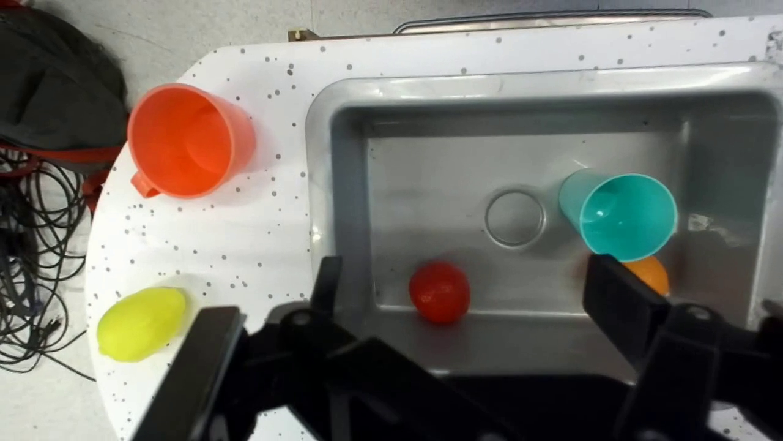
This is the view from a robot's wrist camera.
Which way would a fan aimed from the blue cup at <618, 207> at the yellow lemon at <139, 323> push the air, left or right as seen by the camera?
left
Suppose the orange cup at <191, 135> leans over sideways onto the red ball. Which side of the orange cup at <191, 135> should be propped, left or right, camera's view?
right
If the blue cup at <618, 207> must leave the photo by the nearest side, which way does it travel, right or left?
right
Which way, right or left in the camera's view, would the orange cup at <191, 135> move if kicked on the side turned toward the red ball?
left
A card covers exactly one half of the image, left or right. Which half must it be if the yellow lemon is showing?
right
